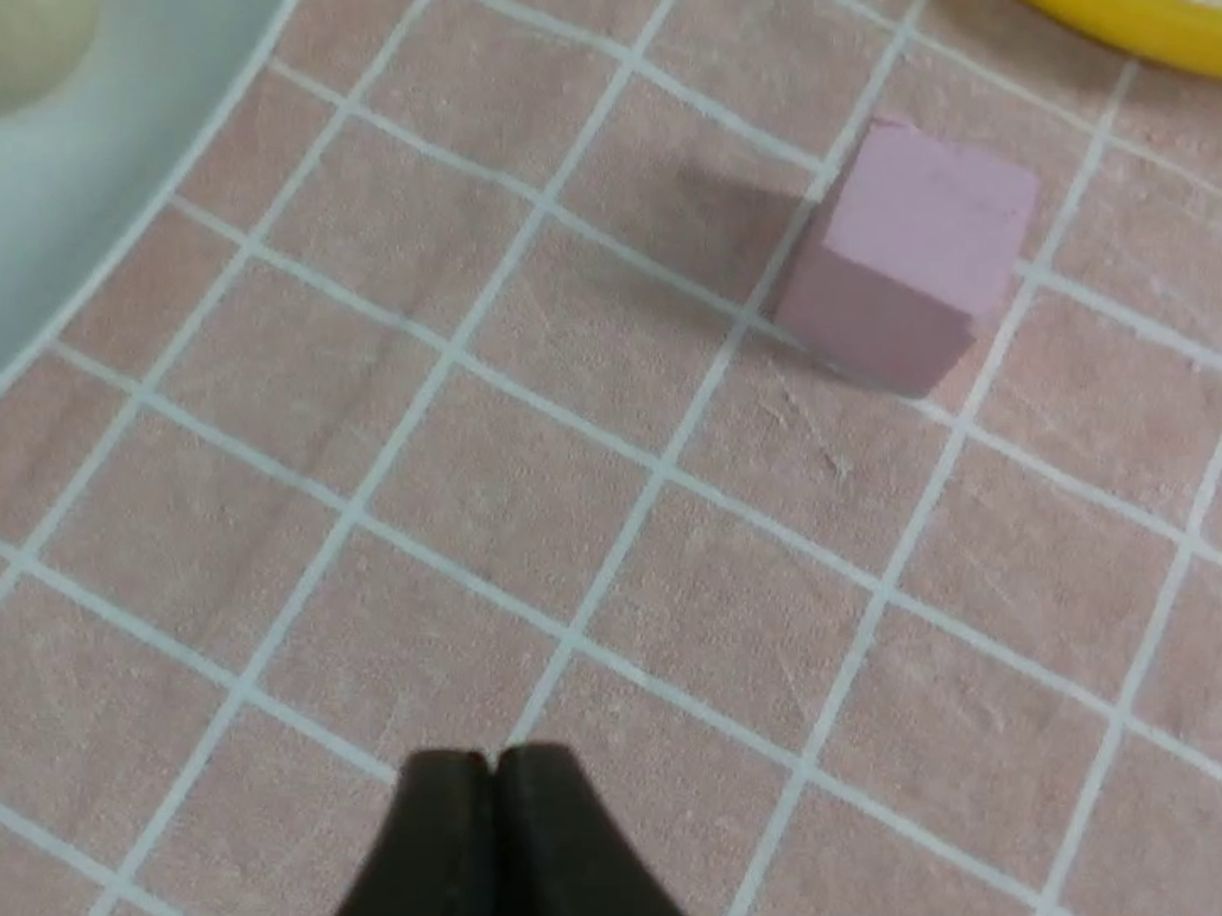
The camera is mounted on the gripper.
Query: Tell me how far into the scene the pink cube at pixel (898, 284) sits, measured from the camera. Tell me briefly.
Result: The estimated depth of the pink cube at pixel (898, 284) from the camera is 28.5 cm.
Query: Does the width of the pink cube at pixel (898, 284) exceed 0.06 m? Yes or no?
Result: no
